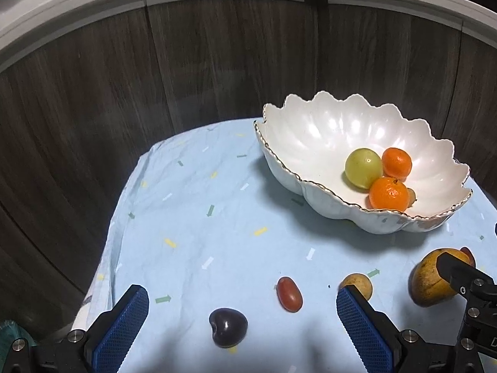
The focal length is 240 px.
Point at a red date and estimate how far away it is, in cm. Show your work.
Location: (289, 293)
Edge pixels: (278, 300), (299, 289)
Apparent size = √((299 − 278)² + (300 − 289)²) = 24 px
True size ≈ 1.9 cm
Distance from the camera = focal length × true size ÷ apparent size = 240 × 1.9 ÷ 24 = 19.0 cm
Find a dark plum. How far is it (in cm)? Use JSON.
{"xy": [228, 327], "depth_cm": 15.5}
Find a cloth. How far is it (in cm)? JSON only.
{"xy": [199, 236], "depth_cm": 23.9}
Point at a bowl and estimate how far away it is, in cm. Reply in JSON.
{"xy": [330, 205], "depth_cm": 18.6}
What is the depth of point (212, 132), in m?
0.401
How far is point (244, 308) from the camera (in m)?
0.184
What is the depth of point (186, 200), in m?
0.277
